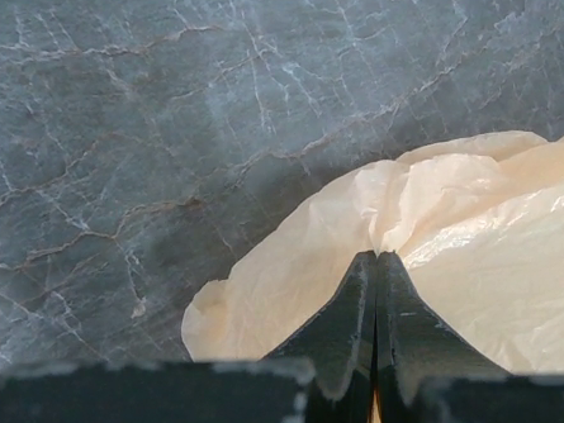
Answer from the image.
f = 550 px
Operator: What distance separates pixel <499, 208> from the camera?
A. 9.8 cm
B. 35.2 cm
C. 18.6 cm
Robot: C
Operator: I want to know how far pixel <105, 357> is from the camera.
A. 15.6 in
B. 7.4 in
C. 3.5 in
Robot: B
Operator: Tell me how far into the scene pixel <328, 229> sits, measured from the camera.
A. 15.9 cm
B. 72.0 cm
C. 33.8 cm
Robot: A
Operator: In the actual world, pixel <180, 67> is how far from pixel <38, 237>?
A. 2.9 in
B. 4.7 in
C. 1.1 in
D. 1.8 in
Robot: A
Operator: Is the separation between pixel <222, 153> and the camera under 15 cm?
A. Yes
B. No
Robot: B
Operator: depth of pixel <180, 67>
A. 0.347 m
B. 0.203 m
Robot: B
